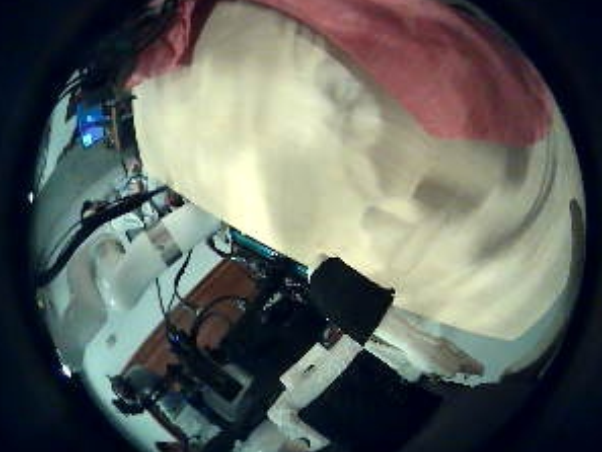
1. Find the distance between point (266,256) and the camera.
approx. 0.344 meters
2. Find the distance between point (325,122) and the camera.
approx. 0.095 meters
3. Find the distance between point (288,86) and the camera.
approx. 0.089 meters
